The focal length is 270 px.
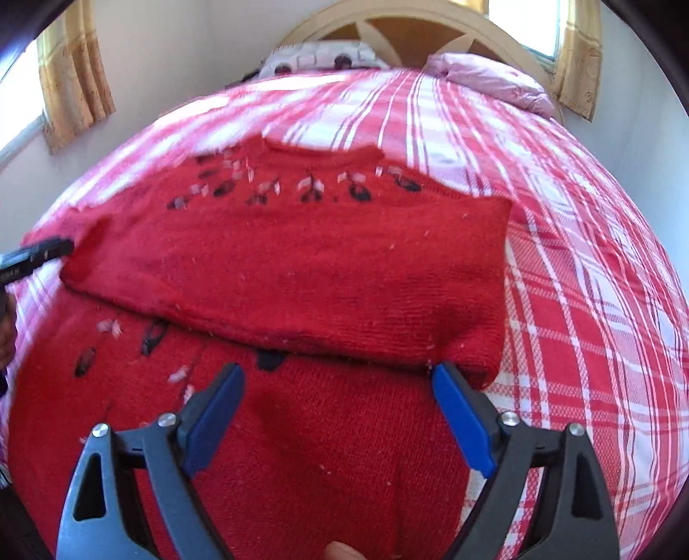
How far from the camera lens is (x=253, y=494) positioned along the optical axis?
3.32 inches

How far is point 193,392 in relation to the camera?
0.12m

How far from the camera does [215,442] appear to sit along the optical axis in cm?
7.4

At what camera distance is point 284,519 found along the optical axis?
0.08 metres

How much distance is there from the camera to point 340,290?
136 mm

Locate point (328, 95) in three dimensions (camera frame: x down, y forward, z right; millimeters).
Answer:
(-472, 499, -20)

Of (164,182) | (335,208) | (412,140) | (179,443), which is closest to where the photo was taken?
(179,443)

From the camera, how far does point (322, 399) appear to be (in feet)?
0.36

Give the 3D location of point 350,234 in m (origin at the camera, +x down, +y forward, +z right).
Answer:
(-0.039, 0.169, 0.009)

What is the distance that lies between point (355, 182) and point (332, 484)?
23.0 centimetres

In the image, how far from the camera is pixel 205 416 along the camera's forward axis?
70 mm

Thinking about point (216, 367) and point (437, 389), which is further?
point (216, 367)

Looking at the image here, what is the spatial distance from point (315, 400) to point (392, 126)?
0.40 metres

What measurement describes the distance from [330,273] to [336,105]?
451mm

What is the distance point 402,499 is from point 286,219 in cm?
18.6

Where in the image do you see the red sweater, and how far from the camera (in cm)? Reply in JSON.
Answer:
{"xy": [302, 259], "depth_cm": 15.6}

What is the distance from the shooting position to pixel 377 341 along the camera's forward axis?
0.384ft
